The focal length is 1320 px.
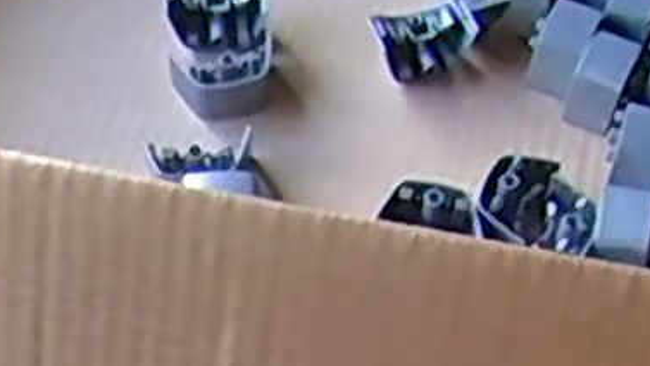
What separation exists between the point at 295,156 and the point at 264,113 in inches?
0.78

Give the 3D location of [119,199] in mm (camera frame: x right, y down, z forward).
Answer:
(-57, 5, 370)

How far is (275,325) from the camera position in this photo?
0.372 metres

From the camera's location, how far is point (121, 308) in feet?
1.250

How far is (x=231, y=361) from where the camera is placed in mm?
378

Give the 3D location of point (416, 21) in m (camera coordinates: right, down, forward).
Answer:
(0.035, -0.061, 0.500)

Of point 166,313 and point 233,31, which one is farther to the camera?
point 233,31

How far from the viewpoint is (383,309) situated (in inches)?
14.40

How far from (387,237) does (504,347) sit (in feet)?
0.148

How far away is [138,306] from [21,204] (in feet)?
0.143

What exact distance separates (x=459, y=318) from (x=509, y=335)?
0.015 m

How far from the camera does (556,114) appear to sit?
19.74 inches

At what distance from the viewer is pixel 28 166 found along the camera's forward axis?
0.373 m

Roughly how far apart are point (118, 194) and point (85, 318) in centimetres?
4.2

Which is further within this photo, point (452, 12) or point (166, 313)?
point (452, 12)

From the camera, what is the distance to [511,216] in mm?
455

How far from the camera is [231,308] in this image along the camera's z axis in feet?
1.221

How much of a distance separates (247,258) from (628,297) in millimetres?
105

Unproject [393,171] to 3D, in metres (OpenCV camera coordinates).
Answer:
(0.025, -0.004, 0.478)

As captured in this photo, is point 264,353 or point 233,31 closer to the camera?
point 264,353

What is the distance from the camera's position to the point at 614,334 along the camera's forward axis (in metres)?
0.355
